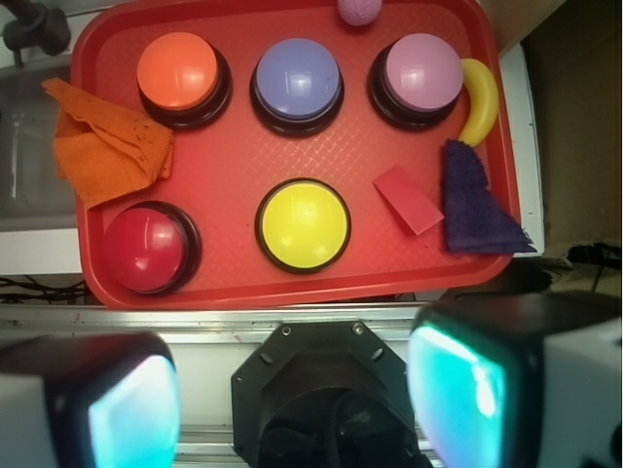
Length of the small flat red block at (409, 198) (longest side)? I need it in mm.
approx. 66 millimetres
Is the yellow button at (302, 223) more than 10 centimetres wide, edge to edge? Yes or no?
no
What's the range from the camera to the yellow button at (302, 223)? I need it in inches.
approx. 11 inches
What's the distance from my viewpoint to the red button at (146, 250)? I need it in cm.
approx. 28 centimetres
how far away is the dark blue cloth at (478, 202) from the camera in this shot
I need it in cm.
approx. 29 centimetres
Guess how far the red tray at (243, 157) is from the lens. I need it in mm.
approx. 309 millimetres
